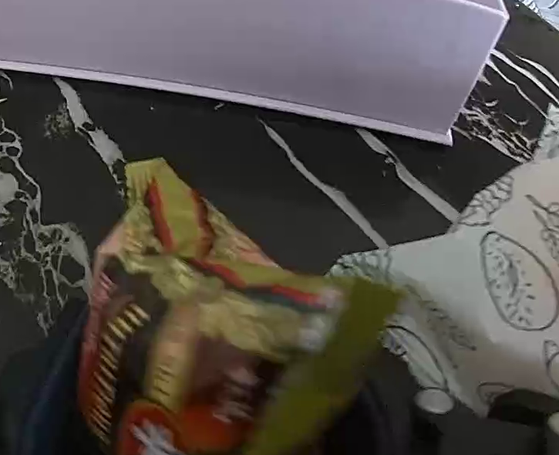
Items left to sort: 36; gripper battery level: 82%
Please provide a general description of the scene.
A shiny, crumpled packet in yellow-green, red and brown is in the foreground, above a black surface with white marble-like veins. A pale lavender box stands along the top of the view. On the right lies a pale sheet printed with dark line drawings, with dark, partly visible parts near the bottom edge.
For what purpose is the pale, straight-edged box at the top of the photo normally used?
Holding or storing items
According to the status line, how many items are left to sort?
36 items
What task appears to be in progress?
Handling a shiny packet
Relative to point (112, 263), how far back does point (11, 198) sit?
Looks like 4.8 cm.
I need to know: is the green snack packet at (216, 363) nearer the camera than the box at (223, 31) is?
yes
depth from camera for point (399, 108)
Depth: 16.2 cm.
